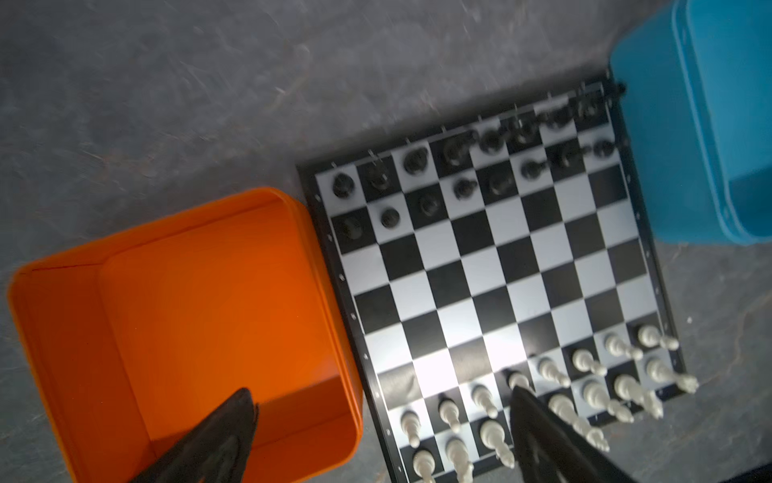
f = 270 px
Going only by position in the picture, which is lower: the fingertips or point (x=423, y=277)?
In the picture, the fingertips appear lower than point (x=423, y=277).
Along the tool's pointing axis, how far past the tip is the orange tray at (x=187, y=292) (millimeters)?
About 125 mm, forward only.
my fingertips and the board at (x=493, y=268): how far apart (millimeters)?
Something like 165 mm.
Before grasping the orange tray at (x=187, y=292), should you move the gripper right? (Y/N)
N
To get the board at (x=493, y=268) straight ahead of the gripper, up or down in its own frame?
Go down.
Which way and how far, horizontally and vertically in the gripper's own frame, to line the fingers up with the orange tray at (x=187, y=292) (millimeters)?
Move 160 mm left and 46 mm down.
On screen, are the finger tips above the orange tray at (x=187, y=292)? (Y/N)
N.
